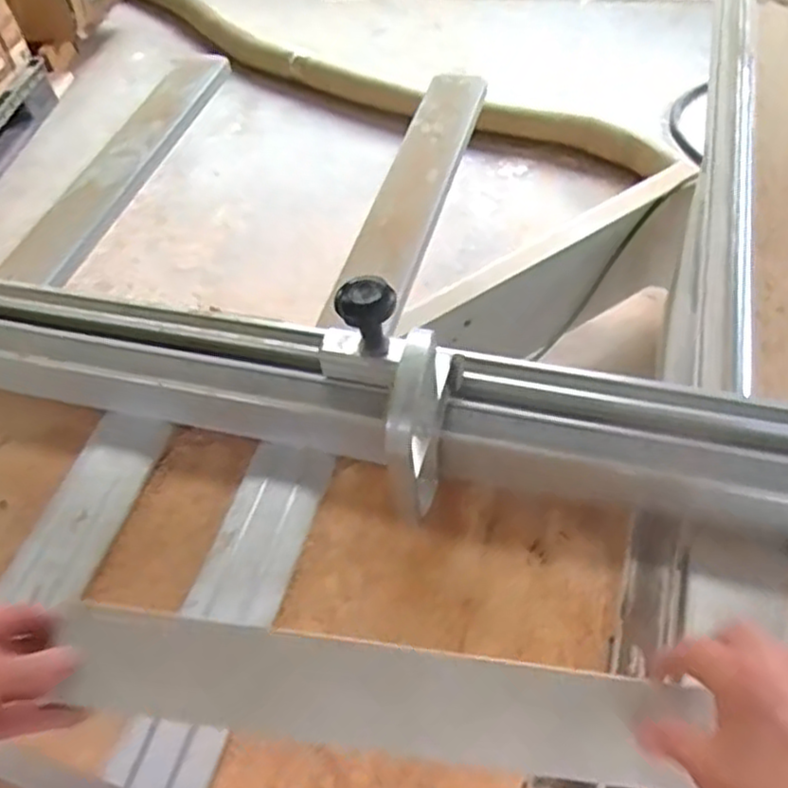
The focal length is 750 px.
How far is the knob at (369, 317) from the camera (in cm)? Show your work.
Edges: (367, 275), (367, 355)
True size ≈ 6.4 cm
Size in the image = 355 − 275 = 80 px
Distance = focal length × true size / size in the image = 750 × 6.4 / 80 = 60.0 cm
